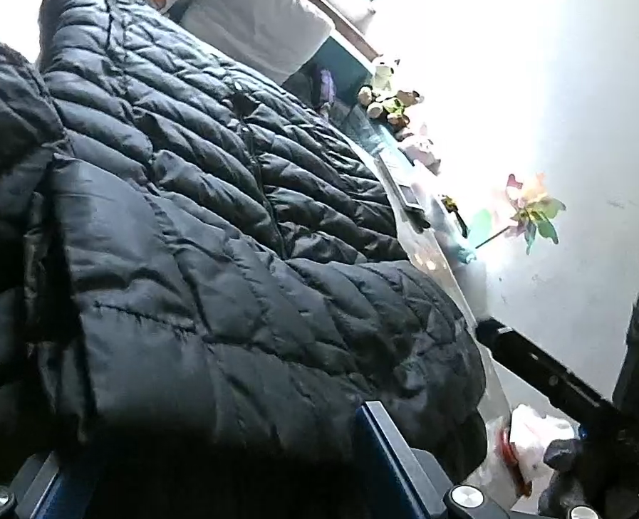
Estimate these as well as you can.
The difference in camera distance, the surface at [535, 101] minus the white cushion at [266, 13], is 0.27 m.
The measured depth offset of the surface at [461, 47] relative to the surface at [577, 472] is 1.98 m.
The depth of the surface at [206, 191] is 0.29 m.
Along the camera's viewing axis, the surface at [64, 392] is 0.09 m out.
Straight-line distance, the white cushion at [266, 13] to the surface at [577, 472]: 1.88 m.
